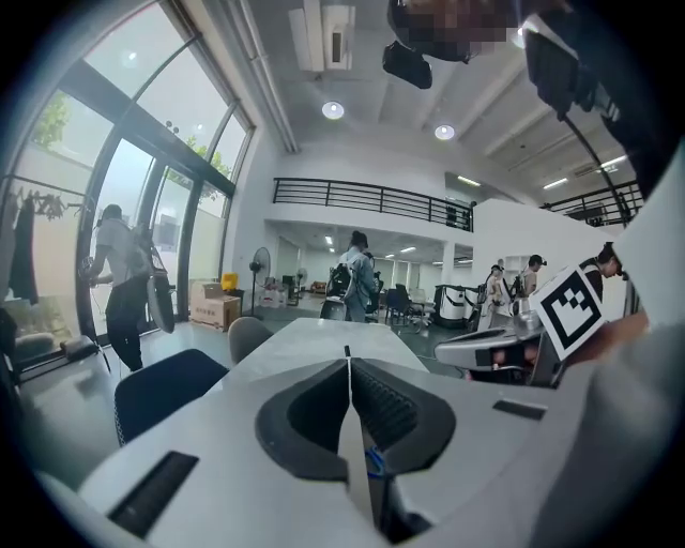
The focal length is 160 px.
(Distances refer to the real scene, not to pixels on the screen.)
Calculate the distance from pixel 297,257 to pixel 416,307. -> 538.0 cm
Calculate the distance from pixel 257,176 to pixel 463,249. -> 617.8 cm
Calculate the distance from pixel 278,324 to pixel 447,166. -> 625.0 cm
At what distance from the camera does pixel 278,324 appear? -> 277.2 cm
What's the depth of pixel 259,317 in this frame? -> 289.0 cm
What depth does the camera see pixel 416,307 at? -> 300.3 cm
